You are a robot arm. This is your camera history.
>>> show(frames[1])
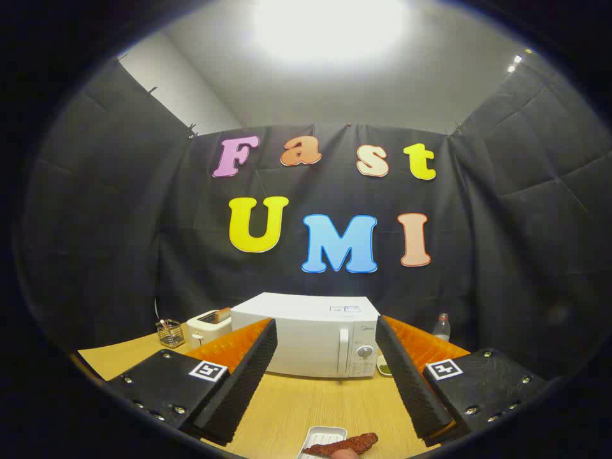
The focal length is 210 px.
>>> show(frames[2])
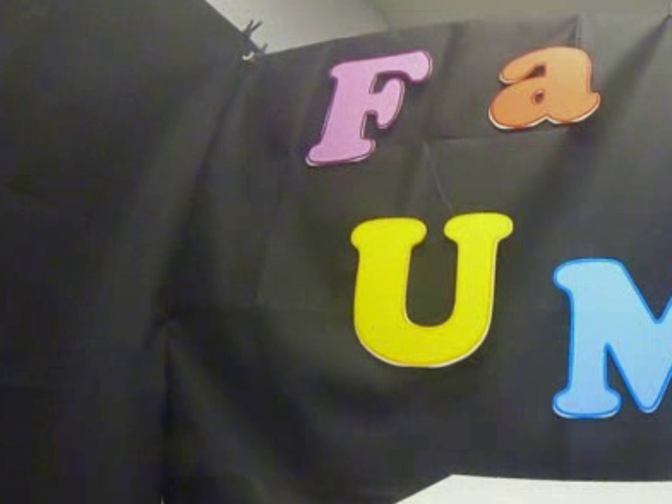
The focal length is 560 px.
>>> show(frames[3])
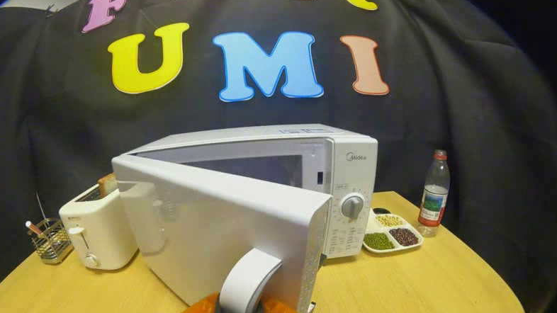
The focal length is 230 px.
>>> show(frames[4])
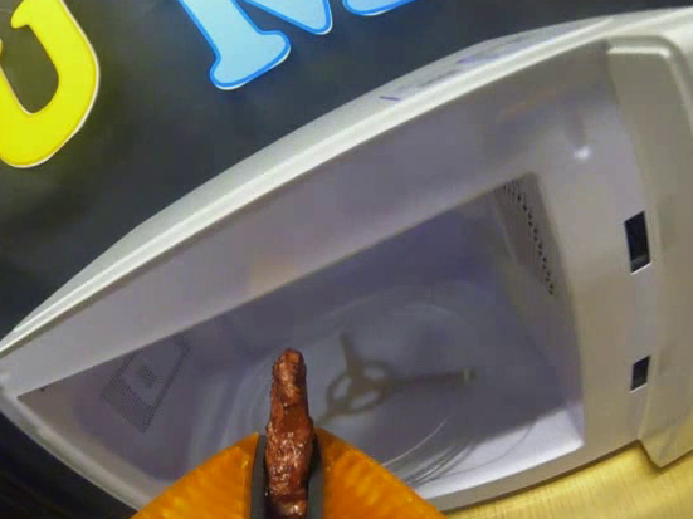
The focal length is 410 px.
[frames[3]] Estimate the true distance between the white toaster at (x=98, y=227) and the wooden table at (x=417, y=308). 22.5 inches.
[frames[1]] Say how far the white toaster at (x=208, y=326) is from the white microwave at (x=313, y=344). 12.9 inches.
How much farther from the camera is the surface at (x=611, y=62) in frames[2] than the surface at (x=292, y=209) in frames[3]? 36.0 inches.
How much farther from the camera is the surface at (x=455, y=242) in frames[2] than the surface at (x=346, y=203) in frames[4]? 36.4 inches.
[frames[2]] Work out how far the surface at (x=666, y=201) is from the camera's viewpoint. 33.7 inches.
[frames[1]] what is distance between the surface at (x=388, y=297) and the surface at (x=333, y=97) 98.4 inches.
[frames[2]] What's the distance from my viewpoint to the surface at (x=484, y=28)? 48.5 inches.
